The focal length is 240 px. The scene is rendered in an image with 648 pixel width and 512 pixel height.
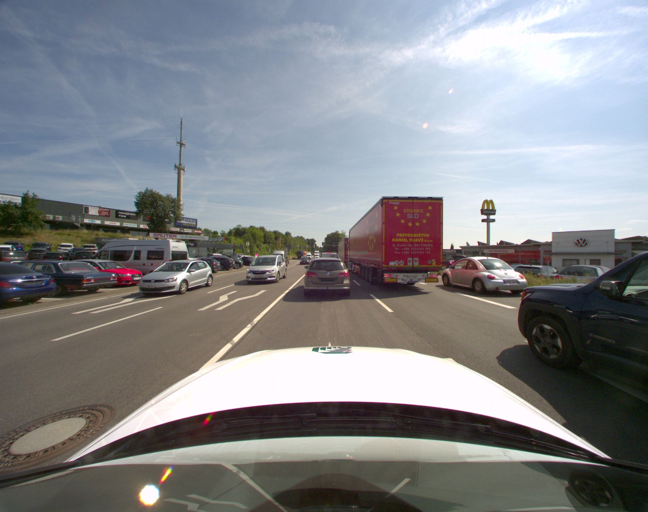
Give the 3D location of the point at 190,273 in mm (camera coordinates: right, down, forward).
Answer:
(-6370, 847, 11217)

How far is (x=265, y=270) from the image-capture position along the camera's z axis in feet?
46.3

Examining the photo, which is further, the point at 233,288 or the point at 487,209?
the point at 487,209

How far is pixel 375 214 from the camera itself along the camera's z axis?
38.1 feet

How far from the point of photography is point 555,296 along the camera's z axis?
10.5 feet

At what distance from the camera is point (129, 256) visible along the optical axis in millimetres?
14985

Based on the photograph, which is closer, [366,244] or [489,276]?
[489,276]

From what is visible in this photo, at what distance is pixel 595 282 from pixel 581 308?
43 cm

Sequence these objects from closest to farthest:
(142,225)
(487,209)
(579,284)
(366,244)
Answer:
(579,284) → (366,244) → (487,209) → (142,225)

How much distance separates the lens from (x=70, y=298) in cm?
894

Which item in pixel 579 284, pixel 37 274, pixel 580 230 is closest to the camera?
pixel 579 284

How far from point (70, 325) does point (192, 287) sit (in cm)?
552

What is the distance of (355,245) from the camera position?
1942 centimetres

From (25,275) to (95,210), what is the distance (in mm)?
75311

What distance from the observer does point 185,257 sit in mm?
16638

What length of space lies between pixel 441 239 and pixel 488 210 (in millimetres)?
47748

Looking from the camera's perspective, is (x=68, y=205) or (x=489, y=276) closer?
(x=489, y=276)

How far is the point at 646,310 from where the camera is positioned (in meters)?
2.28

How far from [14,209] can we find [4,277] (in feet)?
205

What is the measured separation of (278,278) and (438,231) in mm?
9159

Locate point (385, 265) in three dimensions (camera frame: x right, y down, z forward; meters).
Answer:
(2.40, 0.46, 10.18)

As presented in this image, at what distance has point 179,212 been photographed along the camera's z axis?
200 ft

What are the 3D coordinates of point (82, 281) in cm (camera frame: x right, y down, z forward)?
(-1011, 110, 995)
